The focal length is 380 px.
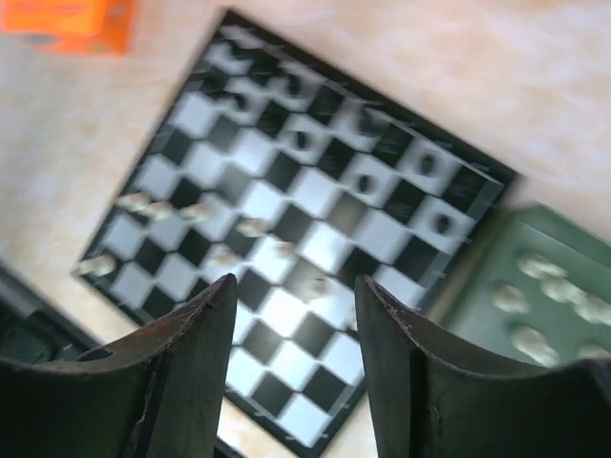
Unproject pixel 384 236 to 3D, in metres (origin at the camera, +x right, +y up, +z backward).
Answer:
(0.061, -0.003, -0.291)

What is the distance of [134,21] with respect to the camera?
1.166 ft

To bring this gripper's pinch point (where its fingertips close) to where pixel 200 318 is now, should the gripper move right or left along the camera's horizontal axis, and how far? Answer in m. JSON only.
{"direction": "left", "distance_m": 0.023}

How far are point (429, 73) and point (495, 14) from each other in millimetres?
65

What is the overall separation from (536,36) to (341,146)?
0.17m

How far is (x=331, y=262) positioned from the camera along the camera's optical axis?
299 millimetres

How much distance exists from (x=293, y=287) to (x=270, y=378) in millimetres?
79

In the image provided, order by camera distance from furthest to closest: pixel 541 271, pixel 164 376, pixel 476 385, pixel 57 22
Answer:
pixel 57 22
pixel 541 271
pixel 164 376
pixel 476 385

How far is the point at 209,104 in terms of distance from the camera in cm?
32.2

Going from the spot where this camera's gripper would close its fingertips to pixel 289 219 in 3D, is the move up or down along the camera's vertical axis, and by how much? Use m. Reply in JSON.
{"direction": "up", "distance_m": 0.030}

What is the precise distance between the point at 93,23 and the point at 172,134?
0.11 metres

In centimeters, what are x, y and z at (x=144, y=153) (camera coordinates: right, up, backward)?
(-14.5, 7.1, -33.6)

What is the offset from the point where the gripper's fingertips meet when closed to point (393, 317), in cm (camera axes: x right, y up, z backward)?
(2.7, -0.2, 5.1)

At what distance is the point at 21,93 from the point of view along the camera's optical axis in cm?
38.4

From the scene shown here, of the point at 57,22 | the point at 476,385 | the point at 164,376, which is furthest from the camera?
the point at 57,22

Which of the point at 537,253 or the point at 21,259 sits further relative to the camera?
the point at 21,259

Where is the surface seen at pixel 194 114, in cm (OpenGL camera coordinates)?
(-9.7, 10.2, -32.6)

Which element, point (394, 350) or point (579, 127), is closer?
point (394, 350)

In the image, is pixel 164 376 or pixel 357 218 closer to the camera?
pixel 164 376

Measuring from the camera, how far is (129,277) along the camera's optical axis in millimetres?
338

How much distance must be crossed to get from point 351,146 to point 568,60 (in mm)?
173

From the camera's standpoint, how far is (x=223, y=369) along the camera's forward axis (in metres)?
0.12

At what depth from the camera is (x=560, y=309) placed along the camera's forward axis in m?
0.28

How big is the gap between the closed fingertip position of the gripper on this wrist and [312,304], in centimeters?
15.9

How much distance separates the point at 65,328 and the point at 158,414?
15.24 inches

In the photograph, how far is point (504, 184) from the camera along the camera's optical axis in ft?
0.90

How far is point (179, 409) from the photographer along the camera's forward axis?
7.7cm
